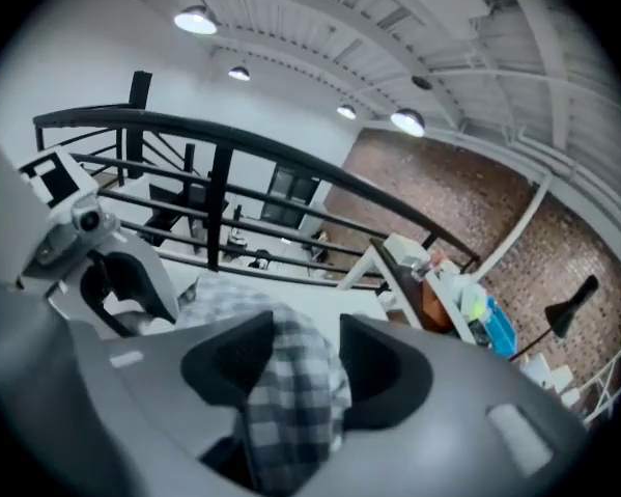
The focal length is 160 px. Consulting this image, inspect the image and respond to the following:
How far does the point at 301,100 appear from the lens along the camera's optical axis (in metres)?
3.916

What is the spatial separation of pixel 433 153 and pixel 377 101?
6.685ft

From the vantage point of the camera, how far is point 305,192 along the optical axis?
6.954 meters

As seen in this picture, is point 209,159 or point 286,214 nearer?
point 209,159

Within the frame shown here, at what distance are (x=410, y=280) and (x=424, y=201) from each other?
2.870 meters

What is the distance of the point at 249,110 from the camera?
3.840m

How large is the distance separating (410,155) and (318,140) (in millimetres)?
3391

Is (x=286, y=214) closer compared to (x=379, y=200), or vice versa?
(x=379, y=200)

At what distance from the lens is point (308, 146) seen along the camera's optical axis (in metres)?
5.131

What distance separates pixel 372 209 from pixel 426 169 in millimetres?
1671

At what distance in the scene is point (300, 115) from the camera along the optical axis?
168.70 inches

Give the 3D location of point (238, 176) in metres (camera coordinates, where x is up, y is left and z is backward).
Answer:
(2.802, 2.808, -5.470)

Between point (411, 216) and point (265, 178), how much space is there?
611.7cm

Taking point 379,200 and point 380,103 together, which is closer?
point 379,200

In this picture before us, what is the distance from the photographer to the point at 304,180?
21.355 ft

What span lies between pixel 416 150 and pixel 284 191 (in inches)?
210.36

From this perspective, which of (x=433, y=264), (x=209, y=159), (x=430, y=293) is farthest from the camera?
(x=209, y=159)

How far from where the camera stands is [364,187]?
0.654 m

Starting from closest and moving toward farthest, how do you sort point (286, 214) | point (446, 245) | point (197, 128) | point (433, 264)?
point (197, 128) < point (433, 264) < point (446, 245) < point (286, 214)

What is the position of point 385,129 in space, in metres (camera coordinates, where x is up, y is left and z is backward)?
(3.614, -2.330, -3.825)

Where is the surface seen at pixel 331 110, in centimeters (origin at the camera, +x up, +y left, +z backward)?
(474.3, -76.2, -429.6)

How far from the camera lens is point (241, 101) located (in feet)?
11.681

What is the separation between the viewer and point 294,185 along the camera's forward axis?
261.33 inches
